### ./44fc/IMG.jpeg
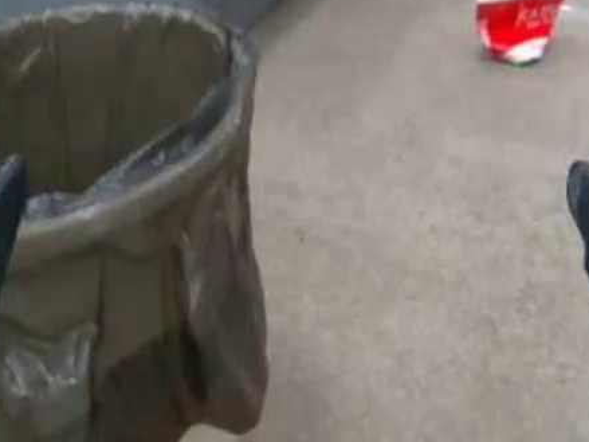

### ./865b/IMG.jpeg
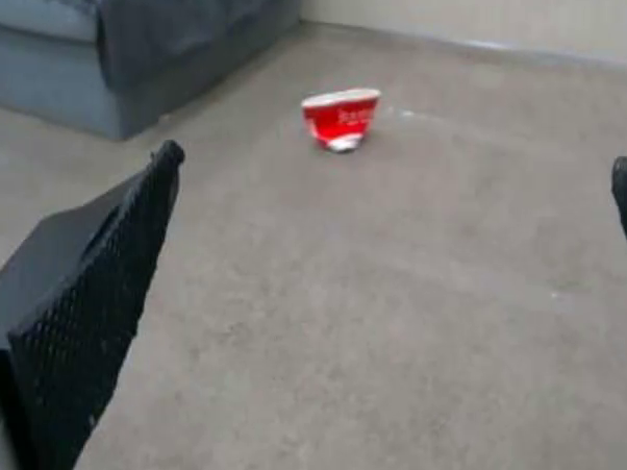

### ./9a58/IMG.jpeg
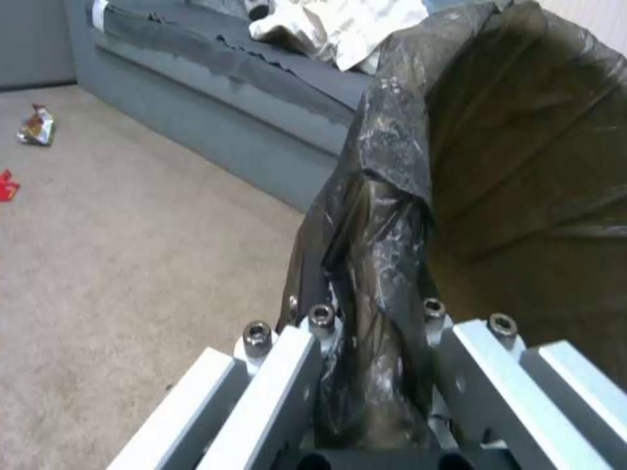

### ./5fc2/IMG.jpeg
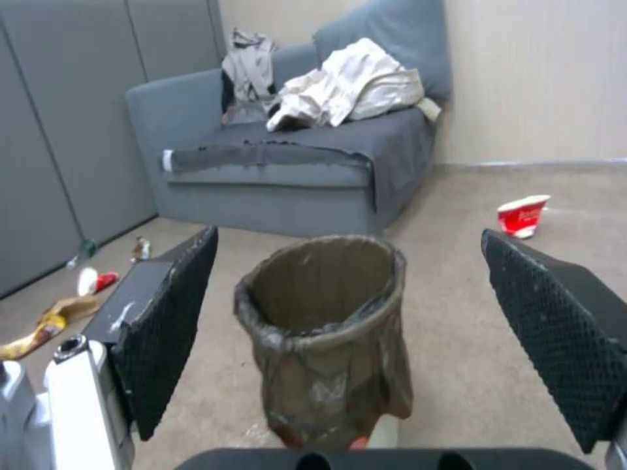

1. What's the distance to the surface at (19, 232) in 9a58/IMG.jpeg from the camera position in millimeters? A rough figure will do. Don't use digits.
Six hundred ninety-six millimetres.
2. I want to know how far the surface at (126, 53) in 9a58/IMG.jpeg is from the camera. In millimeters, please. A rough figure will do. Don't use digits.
One thousand one hundred seven millimetres.
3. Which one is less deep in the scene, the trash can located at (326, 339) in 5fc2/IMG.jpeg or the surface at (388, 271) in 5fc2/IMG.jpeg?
The trash can located at (326, 339) in 5fc2/IMG.jpeg.
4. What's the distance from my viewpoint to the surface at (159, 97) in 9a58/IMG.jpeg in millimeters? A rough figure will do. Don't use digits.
One thousand one hundred eighteen millimetres.
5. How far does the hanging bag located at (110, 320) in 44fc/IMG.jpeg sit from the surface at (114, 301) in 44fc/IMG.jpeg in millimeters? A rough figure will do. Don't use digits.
Eight millimetres.
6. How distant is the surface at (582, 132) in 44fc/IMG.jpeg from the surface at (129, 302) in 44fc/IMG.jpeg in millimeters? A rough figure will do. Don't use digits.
Six hundred ninety-four millimetres.
